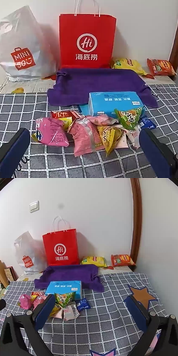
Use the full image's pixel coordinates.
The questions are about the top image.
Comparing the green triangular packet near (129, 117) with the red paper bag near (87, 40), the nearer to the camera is the green triangular packet.
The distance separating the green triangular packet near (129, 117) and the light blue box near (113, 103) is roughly 0.065 m.
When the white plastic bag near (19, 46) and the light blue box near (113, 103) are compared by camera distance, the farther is the white plastic bag.
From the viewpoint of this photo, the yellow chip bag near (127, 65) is 0.628 m away.
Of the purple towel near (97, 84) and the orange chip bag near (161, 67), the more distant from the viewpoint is the orange chip bag.
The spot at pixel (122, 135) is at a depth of 0.312 m.
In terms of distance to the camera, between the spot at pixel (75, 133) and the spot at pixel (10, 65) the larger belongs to the spot at pixel (10, 65).
